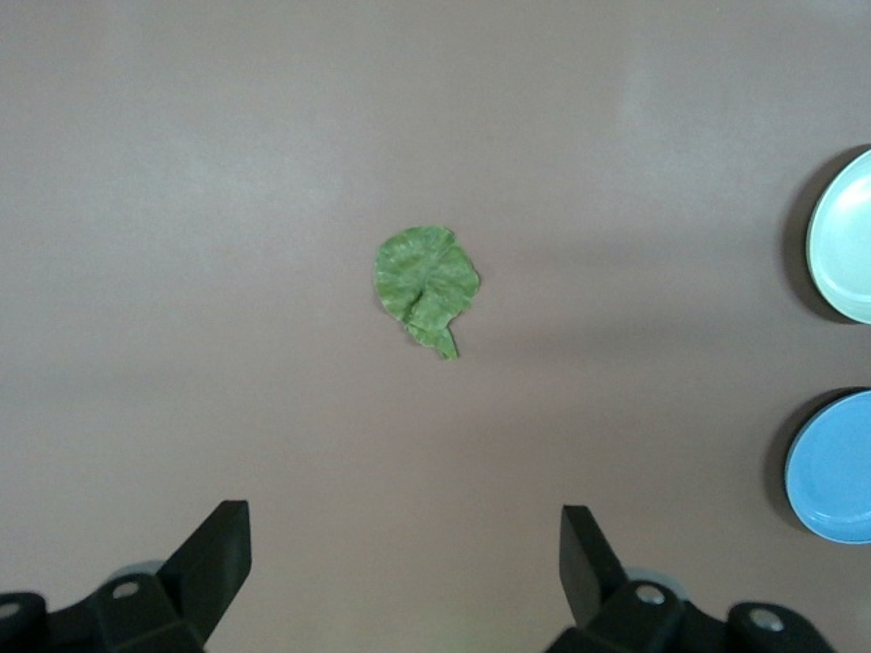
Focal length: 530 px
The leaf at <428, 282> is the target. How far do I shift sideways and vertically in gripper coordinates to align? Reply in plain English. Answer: The gripper should go 0.3 cm to the left and 8.0 cm up.
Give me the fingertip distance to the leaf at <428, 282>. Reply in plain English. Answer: Looks like 42.2 cm.
